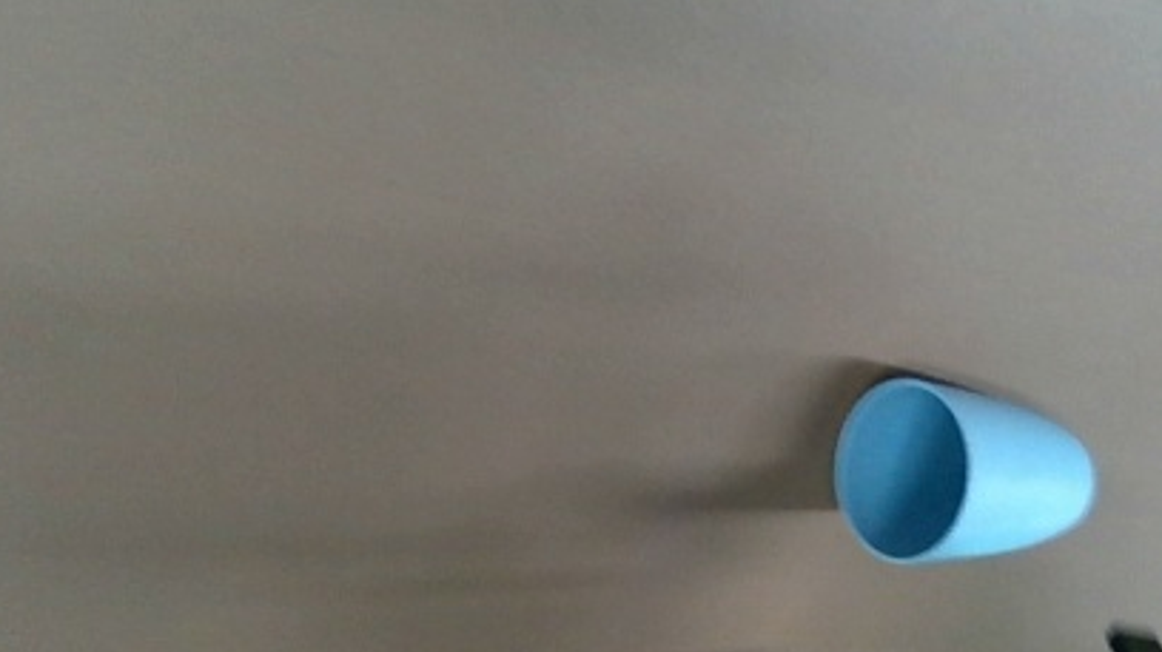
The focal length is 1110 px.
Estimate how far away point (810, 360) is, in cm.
47.4
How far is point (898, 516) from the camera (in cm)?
49.9
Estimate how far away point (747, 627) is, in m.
0.541
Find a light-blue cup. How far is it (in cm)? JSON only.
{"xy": [915, 491], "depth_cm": 50.8}
